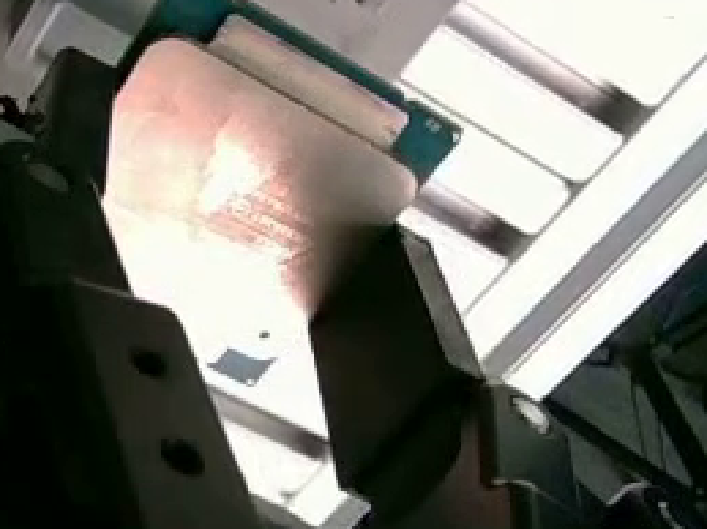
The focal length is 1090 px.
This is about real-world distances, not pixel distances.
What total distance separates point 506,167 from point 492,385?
143mm

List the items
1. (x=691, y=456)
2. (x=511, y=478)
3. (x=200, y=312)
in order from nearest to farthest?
(x=511, y=478) → (x=200, y=312) → (x=691, y=456)

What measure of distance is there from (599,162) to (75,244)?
0.608 ft

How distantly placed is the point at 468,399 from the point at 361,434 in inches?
0.62

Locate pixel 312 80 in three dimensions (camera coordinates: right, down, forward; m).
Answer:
(-0.005, -0.023, 0.138)

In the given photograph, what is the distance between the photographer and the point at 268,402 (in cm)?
29.3

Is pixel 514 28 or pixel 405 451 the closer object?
pixel 405 451

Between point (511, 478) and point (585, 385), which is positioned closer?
point (511, 478)

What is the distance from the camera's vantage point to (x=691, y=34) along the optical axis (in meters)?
0.248

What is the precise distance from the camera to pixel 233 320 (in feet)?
0.506

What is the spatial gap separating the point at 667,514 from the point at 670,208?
0.167 meters

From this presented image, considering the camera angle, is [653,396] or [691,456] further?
[653,396]

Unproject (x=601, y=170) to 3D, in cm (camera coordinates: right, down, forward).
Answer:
(5.7, -2.2, 26.6)

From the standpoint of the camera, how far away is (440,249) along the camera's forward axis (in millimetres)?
272

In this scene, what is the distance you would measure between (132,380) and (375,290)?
0.220ft

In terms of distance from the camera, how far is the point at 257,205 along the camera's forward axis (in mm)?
144

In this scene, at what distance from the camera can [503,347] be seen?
0.292m

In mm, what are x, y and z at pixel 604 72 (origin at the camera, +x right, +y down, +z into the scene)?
(54, -42, 251)

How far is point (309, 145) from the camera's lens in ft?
0.462

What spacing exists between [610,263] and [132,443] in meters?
0.220

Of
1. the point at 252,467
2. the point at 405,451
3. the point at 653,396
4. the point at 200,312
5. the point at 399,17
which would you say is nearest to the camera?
the point at 405,451

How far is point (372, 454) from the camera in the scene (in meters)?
0.131

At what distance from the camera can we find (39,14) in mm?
205
